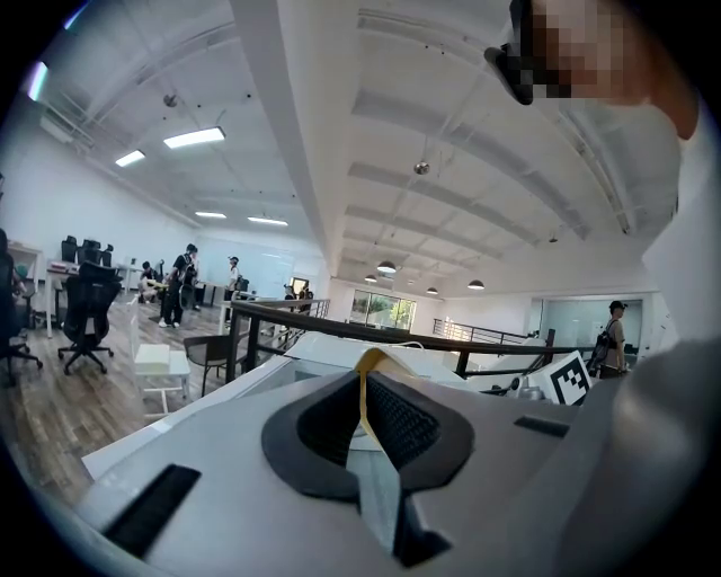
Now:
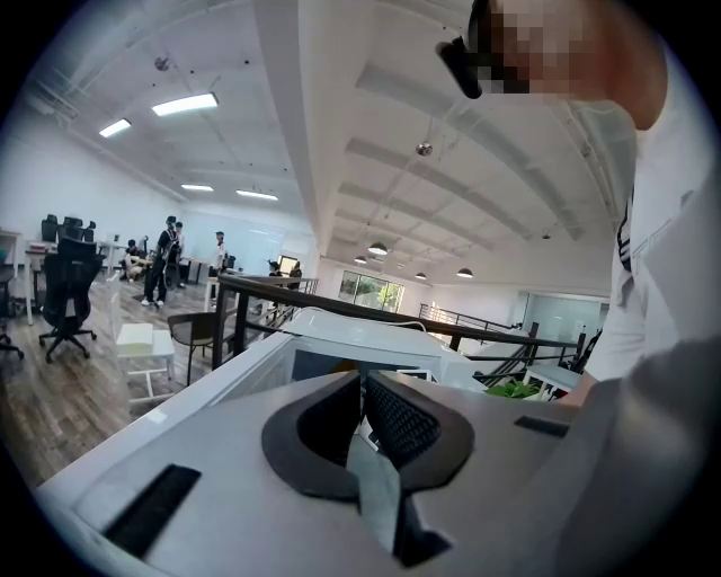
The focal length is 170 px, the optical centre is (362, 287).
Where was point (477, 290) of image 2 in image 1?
[489, 300]
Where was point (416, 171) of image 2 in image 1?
[417, 189]
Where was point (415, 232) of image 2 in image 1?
[422, 248]
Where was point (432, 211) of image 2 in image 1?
[437, 226]
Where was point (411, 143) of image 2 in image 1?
[409, 163]
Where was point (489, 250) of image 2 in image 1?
[498, 259]
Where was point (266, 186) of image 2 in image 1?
[276, 212]
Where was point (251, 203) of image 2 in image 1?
[263, 228]
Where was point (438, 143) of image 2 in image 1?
[436, 160]
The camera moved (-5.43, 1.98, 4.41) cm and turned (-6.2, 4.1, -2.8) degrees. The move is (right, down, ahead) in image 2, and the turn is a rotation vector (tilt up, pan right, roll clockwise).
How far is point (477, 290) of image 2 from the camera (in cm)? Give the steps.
Same point in image 1: (489, 300)
Lens distortion: too large to triangulate
Estimated depth ≈ 565.9 cm
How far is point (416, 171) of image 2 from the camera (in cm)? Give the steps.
Same point in image 1: (417, 189)
Lens distortion: too large to triangulate
Estimated depth ≈ 304.0 cm
